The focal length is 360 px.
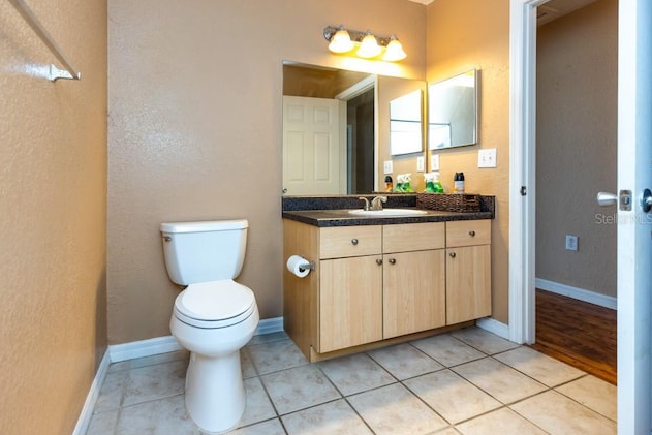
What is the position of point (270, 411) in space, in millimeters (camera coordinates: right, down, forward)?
(-220, 768, 1430)

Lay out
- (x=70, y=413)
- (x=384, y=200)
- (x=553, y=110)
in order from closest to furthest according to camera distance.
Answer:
(x=70, y=413), (x=384, y=200), (x=553, y=110)

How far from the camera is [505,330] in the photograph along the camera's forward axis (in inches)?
81.6

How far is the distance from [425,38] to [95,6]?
2.01 meters

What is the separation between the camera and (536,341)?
206cm

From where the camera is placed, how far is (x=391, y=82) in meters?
2.48

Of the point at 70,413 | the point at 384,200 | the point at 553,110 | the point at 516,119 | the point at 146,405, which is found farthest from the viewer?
the point at 553,110

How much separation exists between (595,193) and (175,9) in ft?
10.0

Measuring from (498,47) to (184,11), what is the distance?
173 centimetres

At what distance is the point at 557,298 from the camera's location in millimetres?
2899

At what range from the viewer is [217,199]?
202 cm

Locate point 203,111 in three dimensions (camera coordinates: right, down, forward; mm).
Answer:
(-669, -579, 1974)

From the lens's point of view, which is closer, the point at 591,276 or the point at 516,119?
the point at 516,119

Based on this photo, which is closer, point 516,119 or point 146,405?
point 146,405

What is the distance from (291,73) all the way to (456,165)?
118 centimetres

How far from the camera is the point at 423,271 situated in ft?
6.31

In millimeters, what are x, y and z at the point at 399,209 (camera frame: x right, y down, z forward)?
(479, -54, 2366)

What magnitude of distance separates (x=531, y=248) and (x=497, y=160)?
1.70ft

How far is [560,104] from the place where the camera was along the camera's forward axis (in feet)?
9.53

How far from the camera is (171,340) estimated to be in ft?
6.46

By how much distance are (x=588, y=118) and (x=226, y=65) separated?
103 inches

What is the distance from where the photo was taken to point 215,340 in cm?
128

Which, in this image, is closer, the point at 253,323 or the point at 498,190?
the point at 253,323
